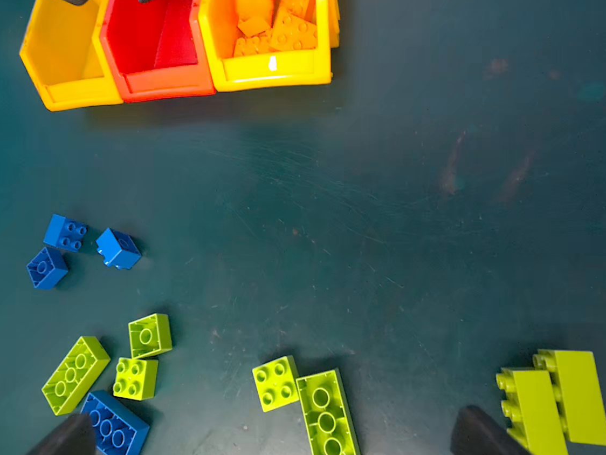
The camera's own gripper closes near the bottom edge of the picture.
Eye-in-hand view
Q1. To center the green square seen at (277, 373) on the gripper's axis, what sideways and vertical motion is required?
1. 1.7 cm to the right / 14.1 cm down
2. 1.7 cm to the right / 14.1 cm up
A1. 1

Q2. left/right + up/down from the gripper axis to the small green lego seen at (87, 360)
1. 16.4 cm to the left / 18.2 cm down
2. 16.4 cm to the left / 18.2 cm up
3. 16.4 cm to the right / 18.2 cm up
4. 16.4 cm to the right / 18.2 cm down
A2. 1

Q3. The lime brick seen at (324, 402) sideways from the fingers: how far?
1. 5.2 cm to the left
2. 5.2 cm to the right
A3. 2

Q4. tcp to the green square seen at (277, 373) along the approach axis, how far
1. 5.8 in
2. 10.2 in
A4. 1

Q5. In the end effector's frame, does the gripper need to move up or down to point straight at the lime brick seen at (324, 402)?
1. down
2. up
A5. 1

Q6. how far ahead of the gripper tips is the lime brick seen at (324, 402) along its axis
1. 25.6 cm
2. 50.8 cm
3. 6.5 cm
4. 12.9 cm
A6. 4

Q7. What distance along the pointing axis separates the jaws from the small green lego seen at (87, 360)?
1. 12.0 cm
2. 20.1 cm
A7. 2

